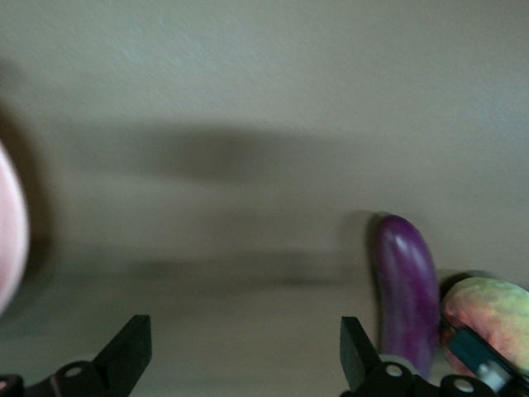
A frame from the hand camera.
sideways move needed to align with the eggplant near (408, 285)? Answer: Just about 10.6 cm to the right.
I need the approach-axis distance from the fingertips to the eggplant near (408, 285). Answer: Close to 5.2 cm.
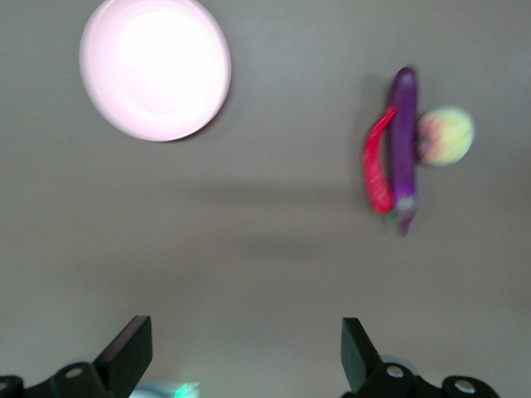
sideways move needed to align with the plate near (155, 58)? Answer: Just about 14.9 cm to the left.
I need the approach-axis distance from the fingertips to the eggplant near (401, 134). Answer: Close to 30.5 cm.
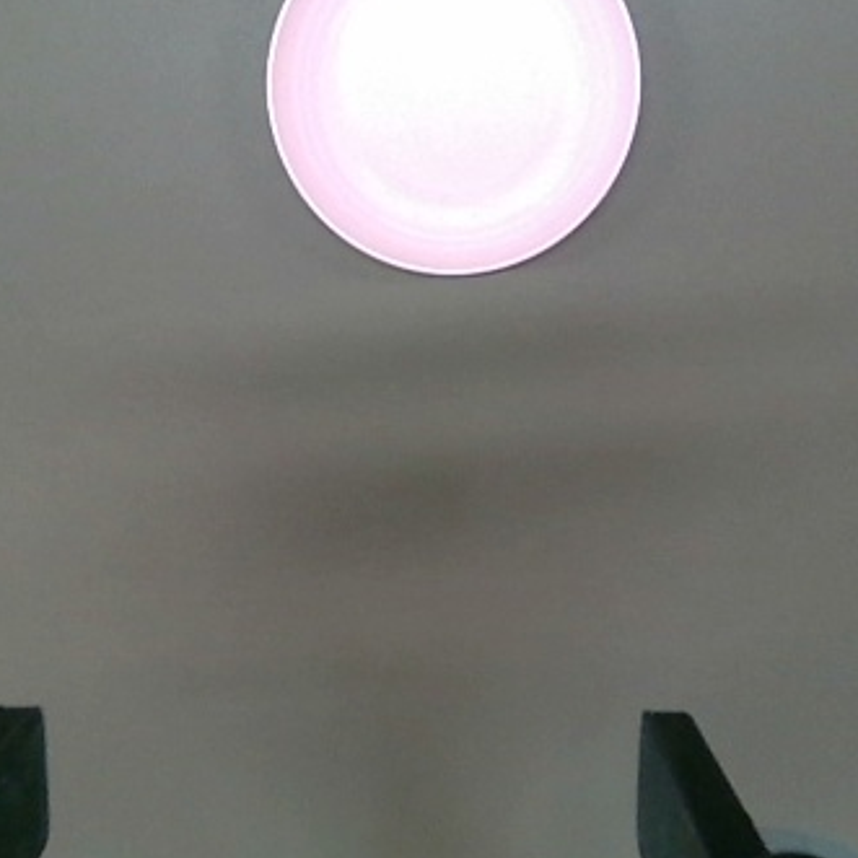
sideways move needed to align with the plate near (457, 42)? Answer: Just about 3.5 cm to the right.
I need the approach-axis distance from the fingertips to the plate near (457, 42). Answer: Close to 39.3 cm.
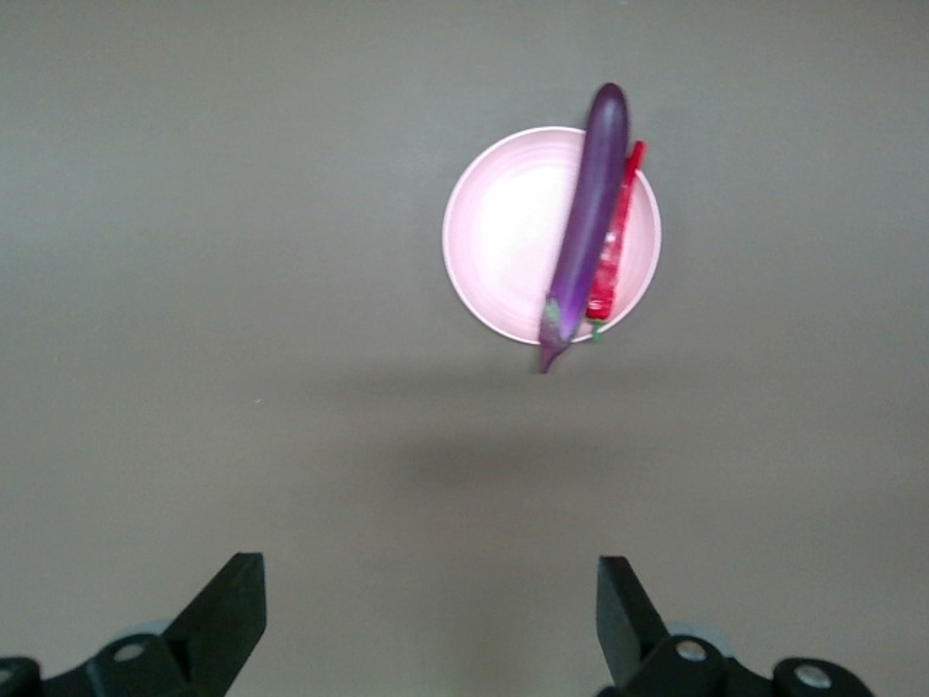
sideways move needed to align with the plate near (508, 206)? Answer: Just about 4.7 cm to the right.
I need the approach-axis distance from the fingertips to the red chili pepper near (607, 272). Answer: Close to 35.8 cm.
